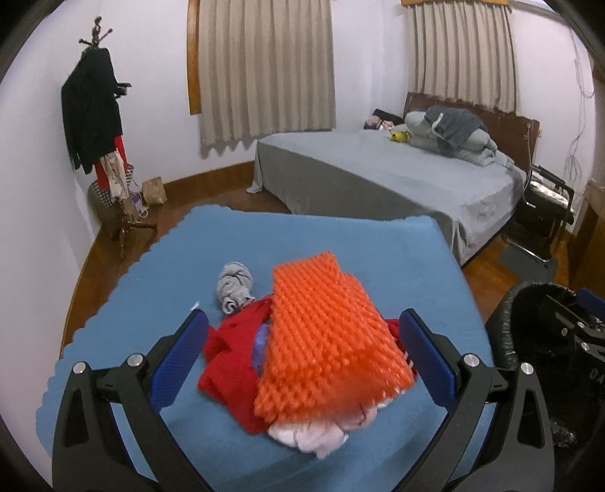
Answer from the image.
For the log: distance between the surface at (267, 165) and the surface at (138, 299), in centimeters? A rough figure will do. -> Somewhere around 172 centimeters.
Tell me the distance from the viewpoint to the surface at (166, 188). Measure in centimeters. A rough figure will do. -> 201 centimeters from the camera.
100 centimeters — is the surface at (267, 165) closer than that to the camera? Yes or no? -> no
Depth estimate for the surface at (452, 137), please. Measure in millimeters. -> Roughly 1275 millimeters.
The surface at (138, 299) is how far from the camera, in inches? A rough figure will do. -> 12 inches, roughly.
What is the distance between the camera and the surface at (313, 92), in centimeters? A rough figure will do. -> Its depth is about 224 centimeters.
